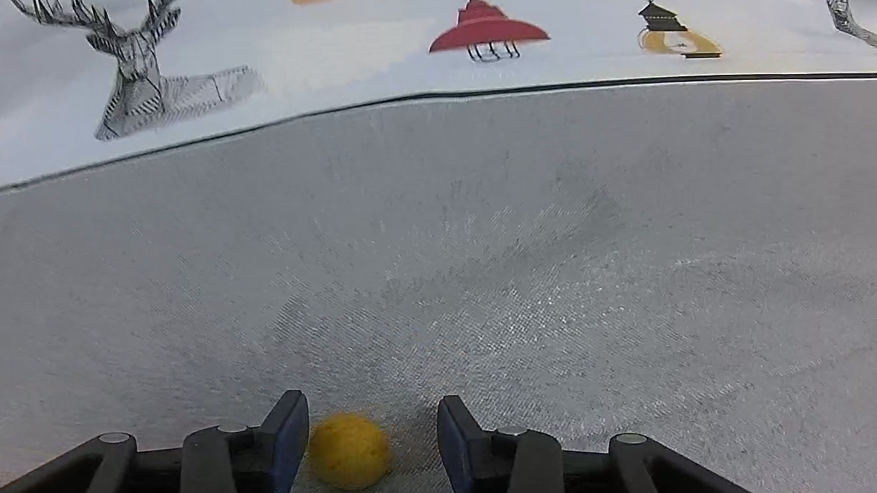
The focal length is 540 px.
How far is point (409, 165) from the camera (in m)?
0.264
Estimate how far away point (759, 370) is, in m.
0.168
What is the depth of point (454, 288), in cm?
21.4
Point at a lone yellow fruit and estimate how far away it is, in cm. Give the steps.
Location: (346, 450)
Edge pixels: (345, 492), (353, 411)
Span in the image = √((353 - 345)² + (492 - 411)²) = 81 px
True span ≈ 2.7 cm
Depth = focal length × true span / span in the image = 540 × 2.7 / 81 = 18.0 cm
